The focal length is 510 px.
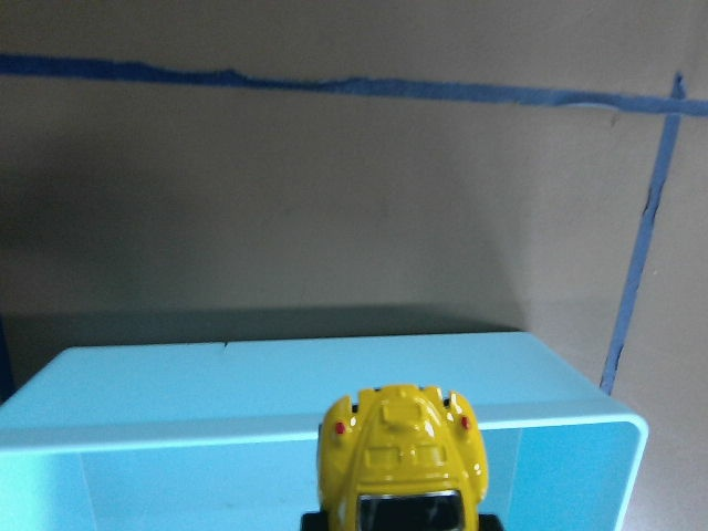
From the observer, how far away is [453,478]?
0.124 m

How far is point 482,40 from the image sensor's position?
0.272 meters

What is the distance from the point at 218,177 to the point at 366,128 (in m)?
0.085

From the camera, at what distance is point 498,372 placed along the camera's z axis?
0.921 feet

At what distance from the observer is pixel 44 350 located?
303mm

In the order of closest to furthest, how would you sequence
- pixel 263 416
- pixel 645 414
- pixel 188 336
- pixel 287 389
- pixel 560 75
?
pixel 263 416 < pixel 287 389 < pixel 560 75 < pixel 188 336 < pixel 645 414

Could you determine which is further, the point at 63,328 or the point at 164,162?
the point at 63,328

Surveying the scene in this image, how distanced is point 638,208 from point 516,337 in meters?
0.110

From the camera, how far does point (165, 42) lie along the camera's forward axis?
10.01 inches

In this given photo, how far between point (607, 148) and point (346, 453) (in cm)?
25.6

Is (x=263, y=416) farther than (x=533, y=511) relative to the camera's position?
No

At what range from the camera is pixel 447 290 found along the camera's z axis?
1.051ft

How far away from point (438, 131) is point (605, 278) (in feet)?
0.493

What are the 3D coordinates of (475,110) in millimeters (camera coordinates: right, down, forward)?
(66, -85, 284)

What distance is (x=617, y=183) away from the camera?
0.310 metres

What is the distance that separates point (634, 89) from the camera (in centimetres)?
29.1

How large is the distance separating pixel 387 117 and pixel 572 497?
24.9 cm

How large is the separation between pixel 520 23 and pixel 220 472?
33.1 cm

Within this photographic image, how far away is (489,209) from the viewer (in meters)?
0.306

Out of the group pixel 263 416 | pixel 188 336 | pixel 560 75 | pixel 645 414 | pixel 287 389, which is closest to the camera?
pixel 263 416

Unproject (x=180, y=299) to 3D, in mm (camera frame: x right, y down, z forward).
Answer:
(-103, 21, 302)

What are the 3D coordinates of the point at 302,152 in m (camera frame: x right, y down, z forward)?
(-0.029, -0.061, 0.281)

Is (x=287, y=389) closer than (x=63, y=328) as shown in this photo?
Yes
